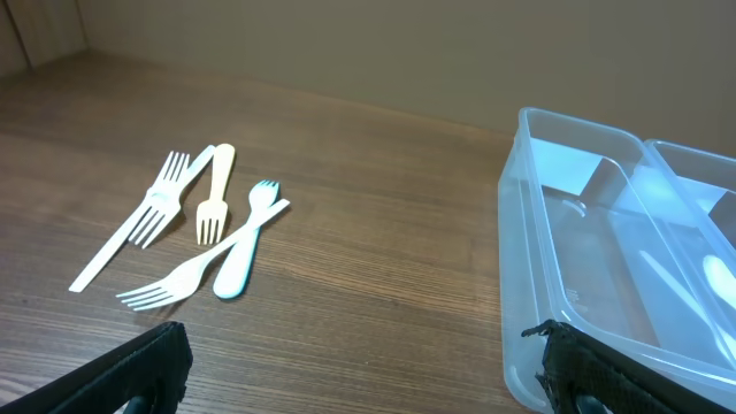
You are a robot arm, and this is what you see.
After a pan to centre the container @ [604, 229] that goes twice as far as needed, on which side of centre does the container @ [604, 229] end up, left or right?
left
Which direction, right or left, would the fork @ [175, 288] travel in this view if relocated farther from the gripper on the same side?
left
